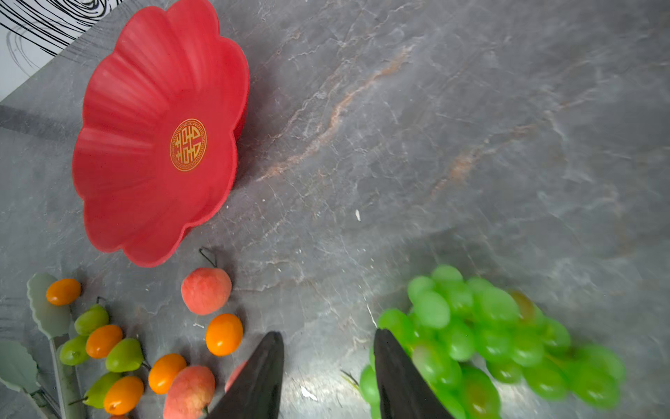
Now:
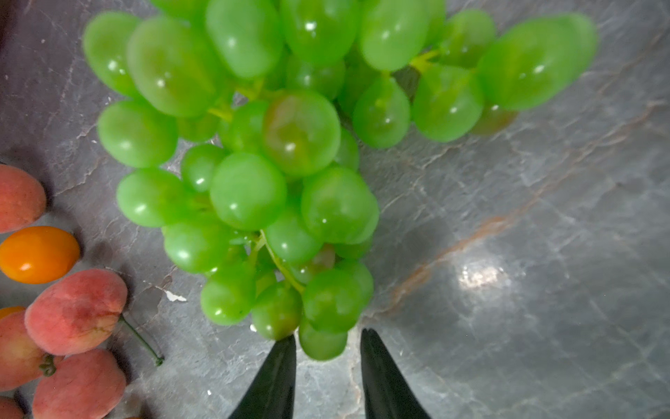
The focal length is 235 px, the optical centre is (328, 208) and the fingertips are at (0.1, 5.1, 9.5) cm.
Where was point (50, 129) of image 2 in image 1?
[248, 249]
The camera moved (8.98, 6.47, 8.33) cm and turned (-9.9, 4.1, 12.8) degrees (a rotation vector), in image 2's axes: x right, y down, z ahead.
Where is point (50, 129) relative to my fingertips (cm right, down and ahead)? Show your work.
In image 1: (248, 249)
Lens distortion: small
Without the rotation = (248, 249) rotated by (9.9, -4.1, -12.8) degrees = (238, 227)
Disparity in x = 238 − 50 = 188 px
Pixels from centre = 238 − 328 = -90 px
Depth = (focal length × move right − pixels from centre × move ahead) / disparity = (235 × 8.98 − (-90) × 8.33) / 188 = (2110.3 − (-749.7)) / 188 = 2860 / 188 = 15.2 cm
Right of the camera ≈ -18.0 cm
Down from the camera ≈ -4.8 cm
Offset = (right, down, depth) − fingertips = (-18.0, -4.8, 15.2) − (0.1, 5.1, 9.5) = (-18.1, -9.9, 5.7) cm
Would closing now pinch that exact spot? no
